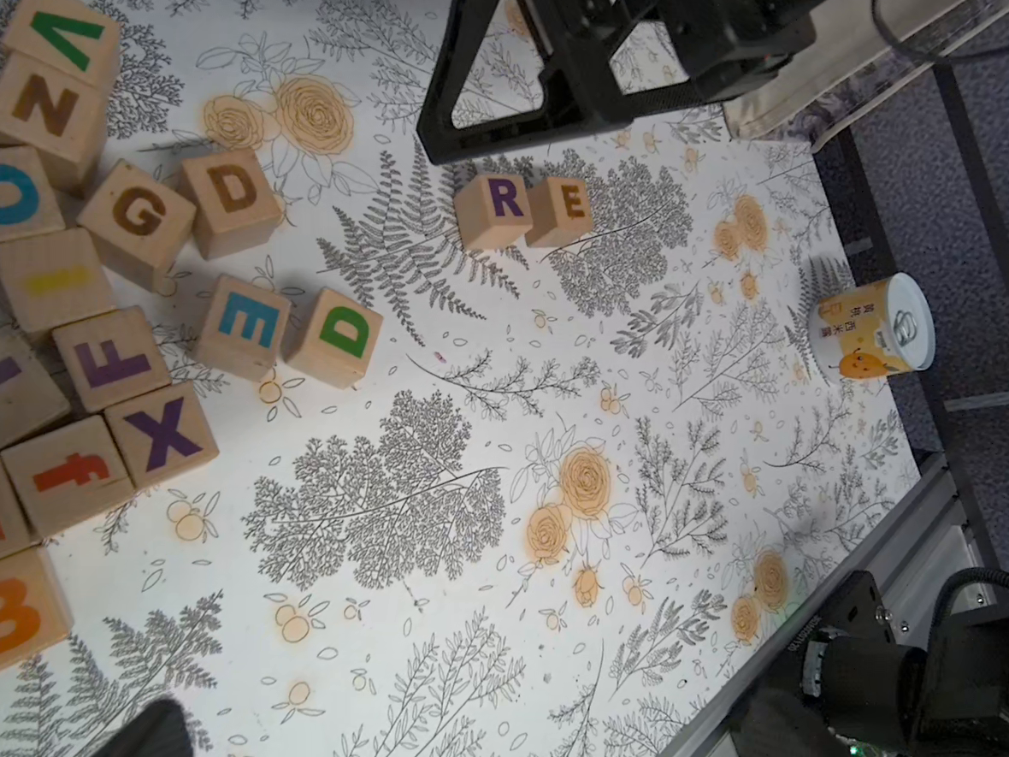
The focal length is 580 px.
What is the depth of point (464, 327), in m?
0.32
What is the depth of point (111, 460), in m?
0.20
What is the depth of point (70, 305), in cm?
19.9
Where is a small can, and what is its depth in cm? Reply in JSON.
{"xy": [872, 324], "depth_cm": 45.3}
